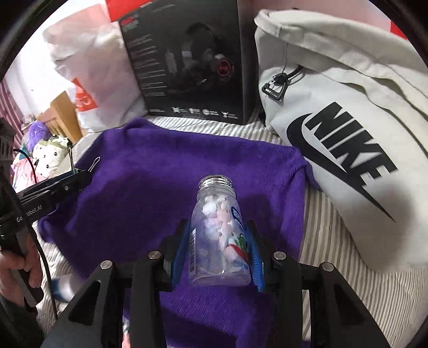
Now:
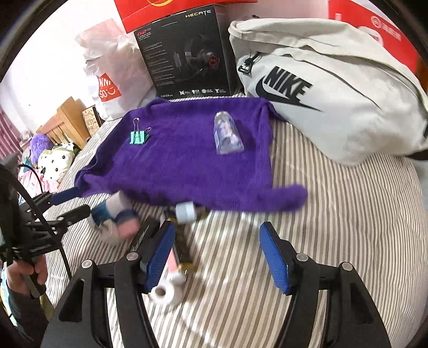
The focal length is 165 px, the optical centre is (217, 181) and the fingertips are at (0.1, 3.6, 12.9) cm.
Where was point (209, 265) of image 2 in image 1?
out of view
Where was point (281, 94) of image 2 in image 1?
[335, 158]
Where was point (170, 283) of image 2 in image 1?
out of view
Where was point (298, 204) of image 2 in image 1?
out of view
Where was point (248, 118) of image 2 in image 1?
[268, 179]
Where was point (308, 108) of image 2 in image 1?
[373, 204]
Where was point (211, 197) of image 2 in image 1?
out of view
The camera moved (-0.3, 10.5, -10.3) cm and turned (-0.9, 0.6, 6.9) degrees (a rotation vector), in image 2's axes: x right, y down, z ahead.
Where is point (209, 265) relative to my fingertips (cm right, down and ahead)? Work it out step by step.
In image 1: out of view, so can't triangulate
Estimated depth ≈ 16.4 cm
Right of the camera ≈ -0.9 cm
Down from the camera ≈ 9.1 cm
Offset = (right, down, depth) − fingertips = (-0.9, 9.1, 16.4) − (0.1, 3.6, 12.9) = (-1.0, 5.5, 3.5) cm
Between the fingers? no
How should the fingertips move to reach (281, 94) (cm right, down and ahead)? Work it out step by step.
In image 1: (335, 158)
Lens distortion: large, but it has little effect on this depth
Without the rotation = (335, 158) rotated by (0.9, -0.6, -6.9) degrees = (329, 142)
Disparity in x = 329 − 281 = 48 px
Pixels from centre = 329 − 217 = 112 px
Depth = (focal length × move right − pixels from centre × move ahead) / disparity = (165 × (-0.3) − 112 × (-10.3)) / 48 = (-49.5 − (-1153.6)) / 48 = 1104.1 / 48 = 23.0 cm
Right of the camera ≈ 10.6 cm
Down from the camera ≈ -14.6 cm
Offset = (right, down, depth) − fingertips = (10.6, -14.6, 23.0) − (0.1, 3.6, 12.9) = (10.5, -18.2, 10.1) cm
Between the fingers? no
